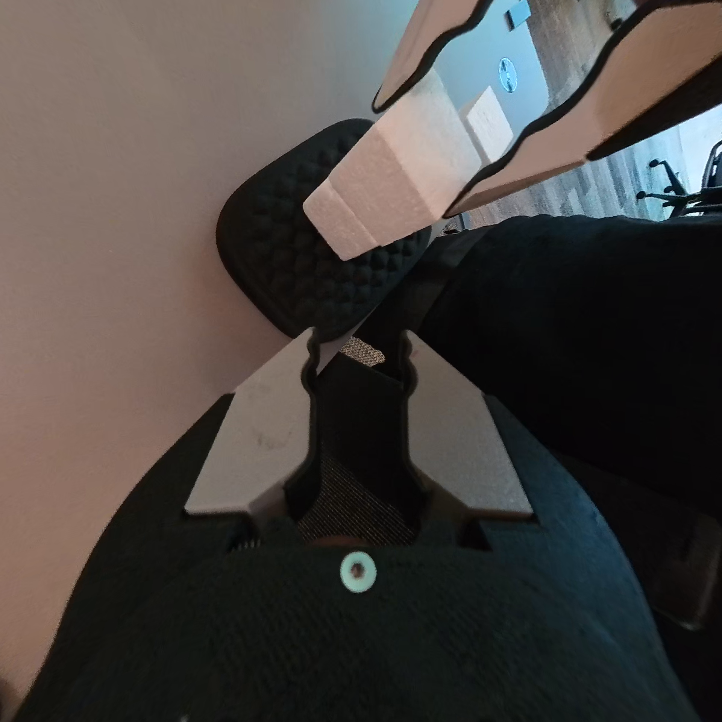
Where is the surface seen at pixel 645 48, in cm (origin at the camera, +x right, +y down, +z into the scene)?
(9.0, -9.9, 9.6)

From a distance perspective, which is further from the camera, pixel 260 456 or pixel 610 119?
pixel 610 119

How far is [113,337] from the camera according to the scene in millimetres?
180

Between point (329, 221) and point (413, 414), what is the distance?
0.161 metres

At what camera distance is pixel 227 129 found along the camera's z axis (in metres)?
0.206

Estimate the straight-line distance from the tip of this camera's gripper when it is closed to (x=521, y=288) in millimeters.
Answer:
152

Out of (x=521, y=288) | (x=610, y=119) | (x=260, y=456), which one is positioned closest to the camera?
(x=260, y=456)

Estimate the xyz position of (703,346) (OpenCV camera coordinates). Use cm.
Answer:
(16.1, -0.7, 14.2)

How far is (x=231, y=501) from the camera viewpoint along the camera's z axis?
2.53 inches

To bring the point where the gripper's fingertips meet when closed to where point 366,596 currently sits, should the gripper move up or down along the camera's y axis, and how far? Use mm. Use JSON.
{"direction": "down", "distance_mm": 52}

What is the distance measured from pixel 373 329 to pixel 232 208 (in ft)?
0.538

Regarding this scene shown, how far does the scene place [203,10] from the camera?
0.194m

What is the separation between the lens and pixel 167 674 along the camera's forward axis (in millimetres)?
40

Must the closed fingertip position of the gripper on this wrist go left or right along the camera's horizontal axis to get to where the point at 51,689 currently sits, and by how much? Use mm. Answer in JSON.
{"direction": "left", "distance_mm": 42}

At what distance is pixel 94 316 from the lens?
0.574 feet

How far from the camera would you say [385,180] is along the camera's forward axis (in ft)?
0.477

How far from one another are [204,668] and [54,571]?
21.6 centimetres

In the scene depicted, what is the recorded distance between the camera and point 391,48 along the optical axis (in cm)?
26.9

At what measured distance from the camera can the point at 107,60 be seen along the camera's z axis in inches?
6.77

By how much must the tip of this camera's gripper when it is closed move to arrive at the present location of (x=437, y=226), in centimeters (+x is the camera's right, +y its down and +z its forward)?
(7.9, -12.2, 15.8)

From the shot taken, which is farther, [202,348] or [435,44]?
[202,348]

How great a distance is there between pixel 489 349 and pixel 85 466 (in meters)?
0.268

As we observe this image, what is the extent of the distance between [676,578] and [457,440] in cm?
11.4

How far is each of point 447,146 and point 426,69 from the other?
1.20 inches

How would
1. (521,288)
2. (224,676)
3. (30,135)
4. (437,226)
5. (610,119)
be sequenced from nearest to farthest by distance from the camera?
(224,676), (610,119), (30,135), (521,288), (437,226)

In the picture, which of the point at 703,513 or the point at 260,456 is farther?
the point at 703,513

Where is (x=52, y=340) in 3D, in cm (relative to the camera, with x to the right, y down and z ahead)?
(-16.9, -1.1, 16.6)
